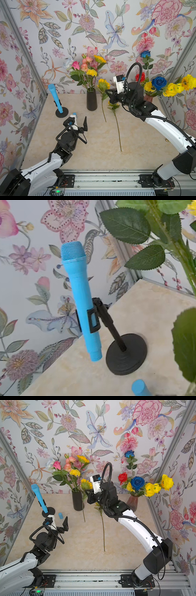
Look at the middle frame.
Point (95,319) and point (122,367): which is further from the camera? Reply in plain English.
Point (122,367), I'd say.
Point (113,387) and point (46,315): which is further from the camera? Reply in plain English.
Point (46,315), I'd say.
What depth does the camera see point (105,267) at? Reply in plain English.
That's 81.1 cm.
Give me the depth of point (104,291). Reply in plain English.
Looks like 83.6 cm.
